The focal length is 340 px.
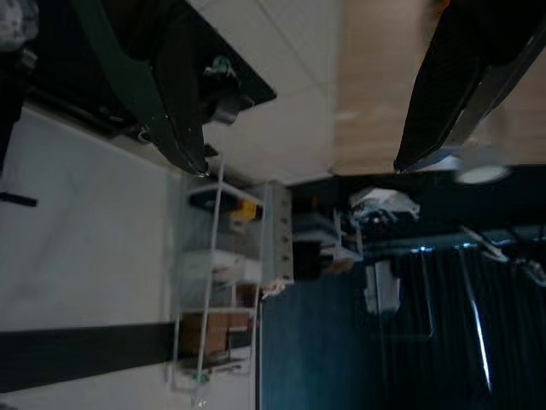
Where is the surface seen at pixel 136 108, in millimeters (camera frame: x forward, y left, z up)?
(72, 29, 22)

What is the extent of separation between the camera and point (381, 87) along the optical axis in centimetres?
36.0

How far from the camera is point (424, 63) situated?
0.089 metres

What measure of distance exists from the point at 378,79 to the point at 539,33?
31.2 cm

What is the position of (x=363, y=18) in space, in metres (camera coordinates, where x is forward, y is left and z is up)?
(0.271, -0.074, 0.154)

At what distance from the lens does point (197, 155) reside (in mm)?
96

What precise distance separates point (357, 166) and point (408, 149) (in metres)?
0.478

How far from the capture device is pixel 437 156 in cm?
8.9

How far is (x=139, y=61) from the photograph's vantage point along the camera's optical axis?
2.48 inches

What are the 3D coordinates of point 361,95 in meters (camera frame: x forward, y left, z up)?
(0.373, -0.099, 0.127)

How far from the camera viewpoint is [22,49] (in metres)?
1.127

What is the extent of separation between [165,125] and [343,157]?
0.481 metres

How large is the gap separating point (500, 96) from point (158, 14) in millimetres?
72

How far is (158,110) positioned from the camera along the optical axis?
72 millimetres

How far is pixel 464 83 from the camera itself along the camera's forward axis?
7.0cm

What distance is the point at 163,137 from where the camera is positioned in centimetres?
8.1
